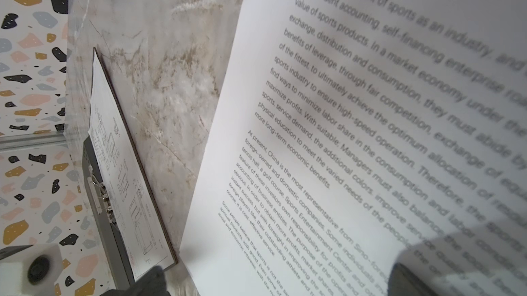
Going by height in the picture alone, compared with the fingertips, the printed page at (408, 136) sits higher.
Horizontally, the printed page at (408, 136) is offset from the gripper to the right.
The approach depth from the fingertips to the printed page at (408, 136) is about 0.6 inches.
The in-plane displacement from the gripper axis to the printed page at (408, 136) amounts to 1.9 inches to the right and 2.1 inches up.
